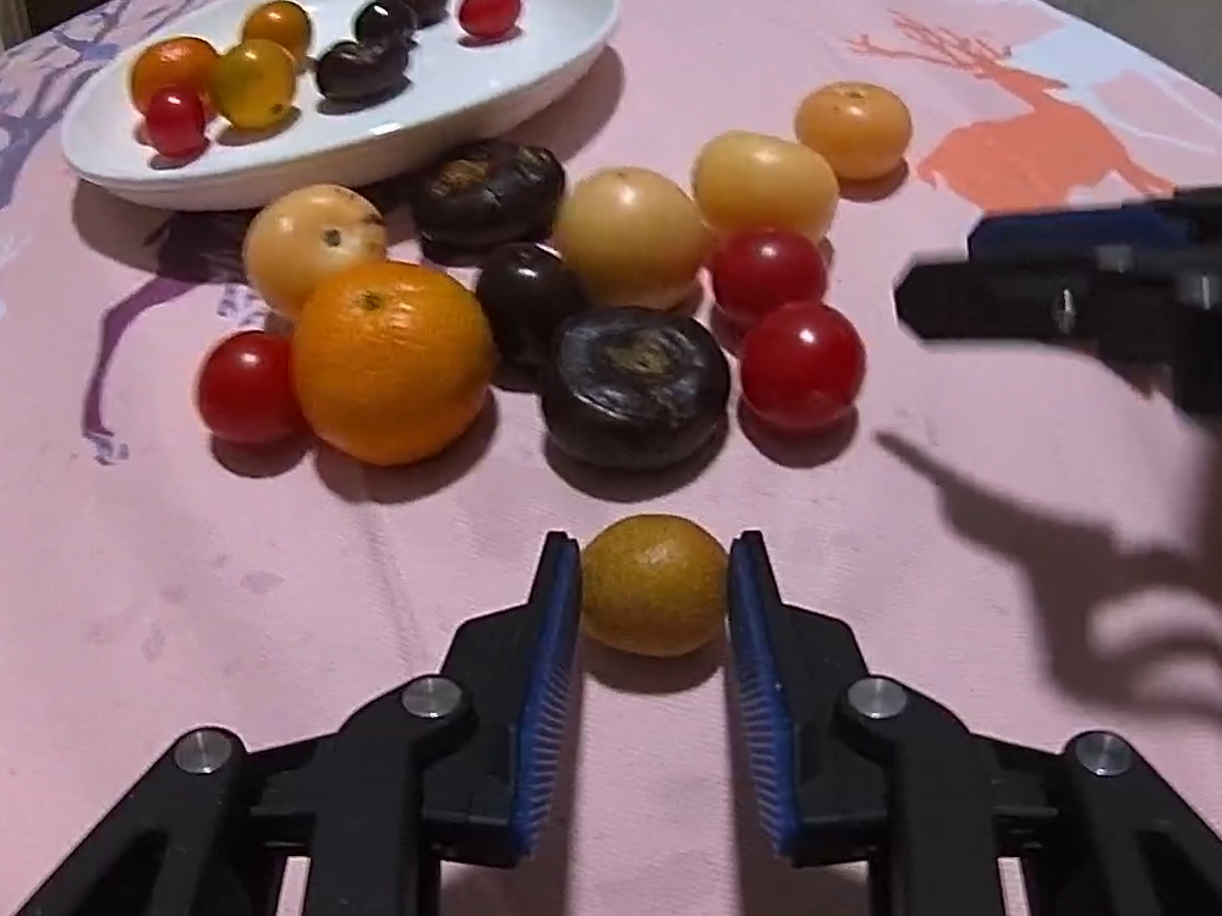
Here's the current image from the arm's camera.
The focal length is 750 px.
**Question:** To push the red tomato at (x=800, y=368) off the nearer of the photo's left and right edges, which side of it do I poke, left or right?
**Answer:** left

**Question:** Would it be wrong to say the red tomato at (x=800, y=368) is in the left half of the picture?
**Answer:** yes

